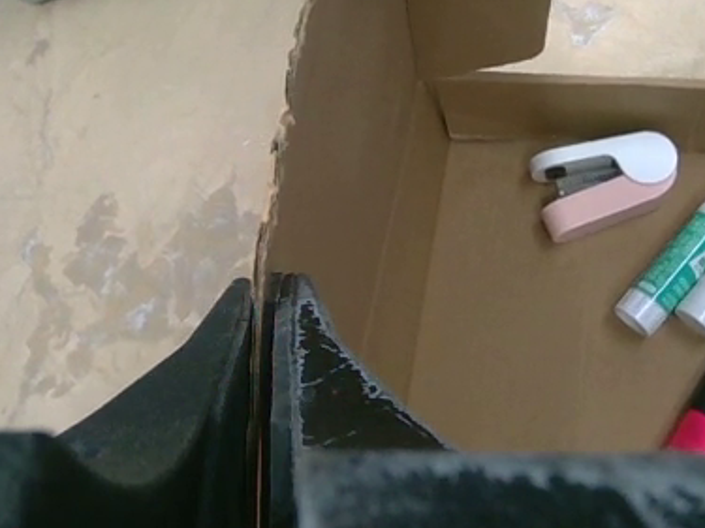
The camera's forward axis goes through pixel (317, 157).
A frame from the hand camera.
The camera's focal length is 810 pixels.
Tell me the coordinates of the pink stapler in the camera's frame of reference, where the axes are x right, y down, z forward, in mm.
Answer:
[139, 8, 381]
